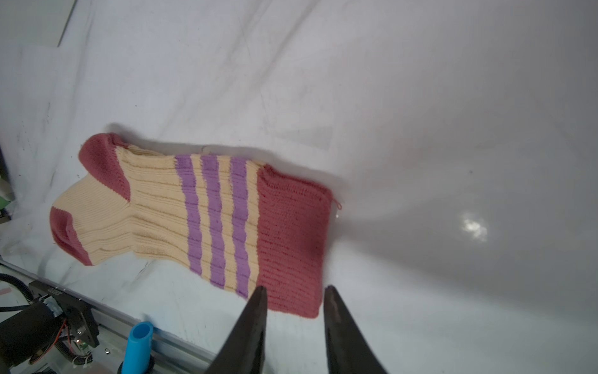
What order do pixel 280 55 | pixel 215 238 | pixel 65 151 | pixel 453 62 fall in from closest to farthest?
pixel 453 62, pixel 280 55, pixel 215 238, pixel 65 151

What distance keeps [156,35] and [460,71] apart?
16.6cm

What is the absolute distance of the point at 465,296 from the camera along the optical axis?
4.08 inches

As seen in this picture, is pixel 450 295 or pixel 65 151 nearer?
pixel 450 295

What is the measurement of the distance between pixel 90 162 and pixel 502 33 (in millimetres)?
254

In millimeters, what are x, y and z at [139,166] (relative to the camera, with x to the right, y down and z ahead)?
(-115, -14, 150)

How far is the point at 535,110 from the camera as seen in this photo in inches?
2.98

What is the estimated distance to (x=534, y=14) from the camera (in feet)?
0.23

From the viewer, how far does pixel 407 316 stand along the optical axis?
0.12 meters

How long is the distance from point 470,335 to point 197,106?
0.19 m

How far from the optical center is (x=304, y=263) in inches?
4.81

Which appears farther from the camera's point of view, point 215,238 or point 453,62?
point 215,238

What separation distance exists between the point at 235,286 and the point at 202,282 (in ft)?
0.16

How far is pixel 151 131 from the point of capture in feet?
0.50

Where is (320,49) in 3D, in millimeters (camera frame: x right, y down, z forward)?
(10, -59, 95)

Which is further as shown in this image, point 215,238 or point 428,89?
point 215,238

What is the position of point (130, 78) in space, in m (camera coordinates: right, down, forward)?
(-0.122, -0.073, 0.147)

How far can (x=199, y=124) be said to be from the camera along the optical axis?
0.13 meters

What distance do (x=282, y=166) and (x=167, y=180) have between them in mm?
87

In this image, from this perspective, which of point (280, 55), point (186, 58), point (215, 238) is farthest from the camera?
point (215, 238)

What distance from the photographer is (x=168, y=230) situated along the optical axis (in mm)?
165

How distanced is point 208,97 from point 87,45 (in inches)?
4.81

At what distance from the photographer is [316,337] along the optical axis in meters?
0.15
